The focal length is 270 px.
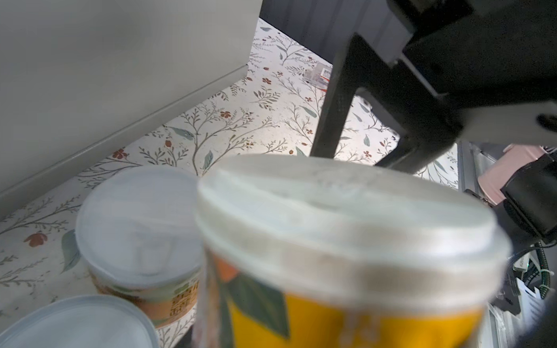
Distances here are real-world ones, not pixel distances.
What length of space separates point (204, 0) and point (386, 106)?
248 millimetres

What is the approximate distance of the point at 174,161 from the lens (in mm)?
303

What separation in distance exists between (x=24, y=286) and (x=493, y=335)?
0.439 metres

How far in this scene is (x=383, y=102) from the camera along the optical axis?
0.111m

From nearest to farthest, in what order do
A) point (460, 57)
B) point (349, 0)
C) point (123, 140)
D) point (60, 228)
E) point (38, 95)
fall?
point (460, 57)
point (38, 95)
point (60, 228)
point (123, 140)
point (349, 0)

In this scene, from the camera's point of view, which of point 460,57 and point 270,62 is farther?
point 270,62

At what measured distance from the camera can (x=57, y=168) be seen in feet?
0.786

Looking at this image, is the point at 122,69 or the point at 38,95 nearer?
the point at 38,95

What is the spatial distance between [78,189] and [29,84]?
0.095 metres

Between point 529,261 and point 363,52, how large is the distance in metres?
0.488

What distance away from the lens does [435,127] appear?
11.7 cm

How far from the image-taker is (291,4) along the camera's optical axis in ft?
2.132

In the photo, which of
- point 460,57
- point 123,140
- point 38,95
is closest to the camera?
point 460,57

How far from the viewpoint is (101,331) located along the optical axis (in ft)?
0.475

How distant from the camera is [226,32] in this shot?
1.125ft

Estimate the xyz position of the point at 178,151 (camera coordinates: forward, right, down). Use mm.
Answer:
(313, -110, -23)

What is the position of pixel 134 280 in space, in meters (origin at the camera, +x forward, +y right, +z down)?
(0.142, -0.071, 0.050)

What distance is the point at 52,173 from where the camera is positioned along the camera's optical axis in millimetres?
239

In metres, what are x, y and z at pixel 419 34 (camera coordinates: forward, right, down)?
(0.100, 0.056, -0.052)

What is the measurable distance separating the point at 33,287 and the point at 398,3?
0.893 feet

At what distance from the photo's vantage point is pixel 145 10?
22.9 centimetres

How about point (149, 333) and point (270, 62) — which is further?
point (270, 62)
